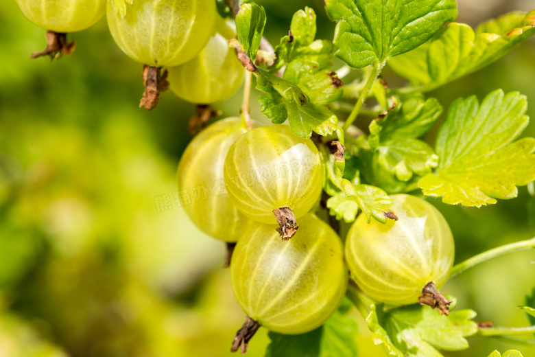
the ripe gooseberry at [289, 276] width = 0.018 m
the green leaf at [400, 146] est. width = 0.017 m
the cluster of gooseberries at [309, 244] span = 0.045 m
